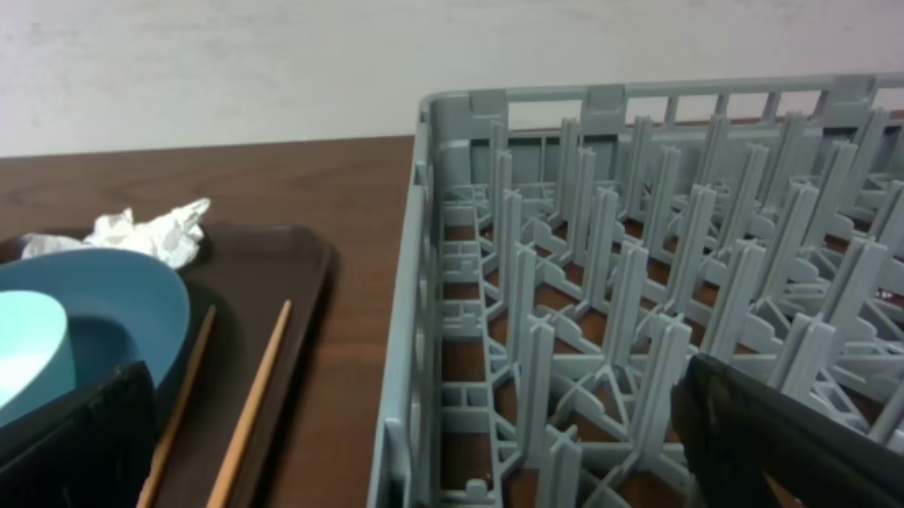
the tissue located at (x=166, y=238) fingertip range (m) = 0.36
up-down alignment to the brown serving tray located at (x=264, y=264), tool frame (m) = down 0.14
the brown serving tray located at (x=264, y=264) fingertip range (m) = 0.34
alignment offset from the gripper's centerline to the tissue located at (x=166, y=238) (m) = left 0.19, down 0.12
